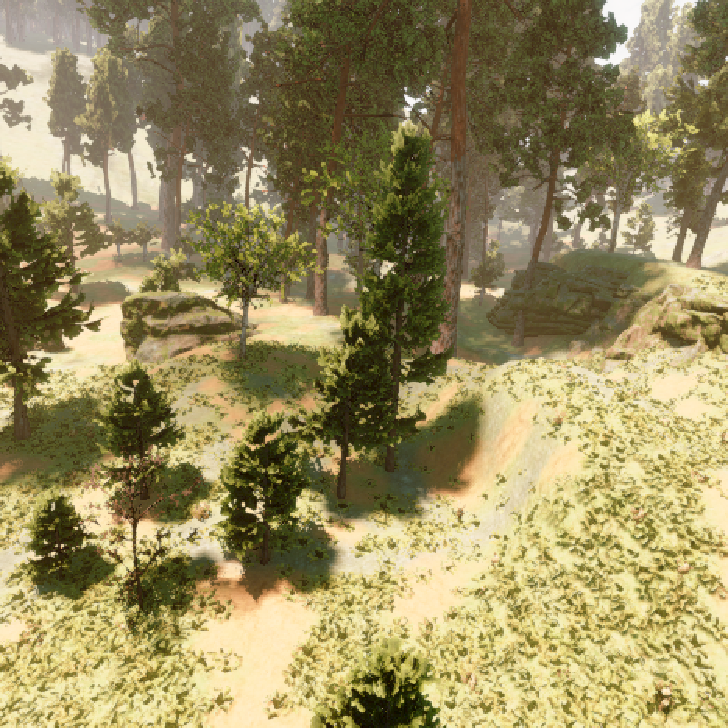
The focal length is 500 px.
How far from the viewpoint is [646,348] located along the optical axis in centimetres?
3090

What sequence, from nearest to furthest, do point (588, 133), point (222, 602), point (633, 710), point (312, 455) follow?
1. point (633, 710)
2. point (222, 602)
3. point (312, 455)
4. point (588, 133)

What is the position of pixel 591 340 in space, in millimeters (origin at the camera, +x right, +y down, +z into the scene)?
(17050, -1840, 36381)

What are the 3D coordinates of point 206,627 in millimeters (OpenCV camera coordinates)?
(-4909, 8233, 16731)

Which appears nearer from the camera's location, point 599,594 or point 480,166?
point 599,594

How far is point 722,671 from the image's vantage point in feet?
43.4

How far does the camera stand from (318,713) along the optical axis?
10018 millimetres

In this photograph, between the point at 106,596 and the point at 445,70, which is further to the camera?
the point at 445,70

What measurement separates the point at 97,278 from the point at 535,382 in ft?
177

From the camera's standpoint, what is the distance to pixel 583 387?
21889 millimetres

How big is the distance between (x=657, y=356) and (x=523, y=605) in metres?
19.6

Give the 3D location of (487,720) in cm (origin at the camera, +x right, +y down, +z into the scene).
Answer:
(333, 943, 1394)

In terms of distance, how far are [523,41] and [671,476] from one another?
3225 centimetres

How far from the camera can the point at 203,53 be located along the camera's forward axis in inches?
2235

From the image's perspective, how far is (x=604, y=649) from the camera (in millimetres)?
14644

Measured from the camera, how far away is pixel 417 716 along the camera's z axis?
8.96 meters

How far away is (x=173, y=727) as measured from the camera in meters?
14.0

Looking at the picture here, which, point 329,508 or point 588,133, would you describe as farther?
point 588,133

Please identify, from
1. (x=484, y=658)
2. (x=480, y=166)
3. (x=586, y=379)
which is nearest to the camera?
(x=484, y=658)

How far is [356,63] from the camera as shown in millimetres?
32910

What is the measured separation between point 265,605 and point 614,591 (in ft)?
37.2

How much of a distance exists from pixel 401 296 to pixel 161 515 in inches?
530

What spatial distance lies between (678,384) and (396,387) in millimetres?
14929
